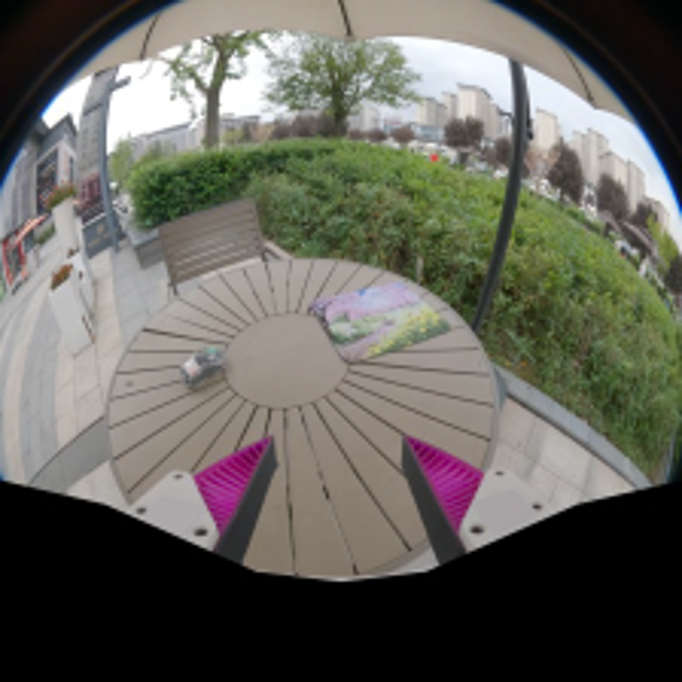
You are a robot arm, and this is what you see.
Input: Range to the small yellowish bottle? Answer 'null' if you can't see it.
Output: null
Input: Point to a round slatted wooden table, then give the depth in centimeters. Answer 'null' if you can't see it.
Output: (x=305, y=427), 39.8 centimeters
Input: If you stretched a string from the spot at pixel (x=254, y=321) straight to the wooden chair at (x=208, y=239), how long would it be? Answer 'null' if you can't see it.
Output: Somewhere around 77.5 centimeters.
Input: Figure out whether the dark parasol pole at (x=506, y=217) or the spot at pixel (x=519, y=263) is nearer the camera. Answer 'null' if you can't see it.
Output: Closer: the dark parasol pole at (x=506, y=217)
